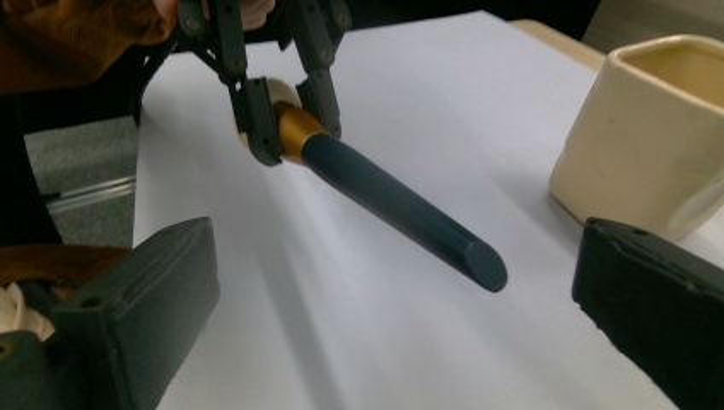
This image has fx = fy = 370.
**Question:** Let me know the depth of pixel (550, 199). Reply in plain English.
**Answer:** Around 28.4cm.

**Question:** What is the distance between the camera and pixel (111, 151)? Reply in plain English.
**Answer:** Somewhere near 137.6cm.

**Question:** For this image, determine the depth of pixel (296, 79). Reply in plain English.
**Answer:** Looks like 41.7cm.

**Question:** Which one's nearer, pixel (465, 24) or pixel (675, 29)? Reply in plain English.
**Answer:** Pixel (465, 24) is nearer the lens.

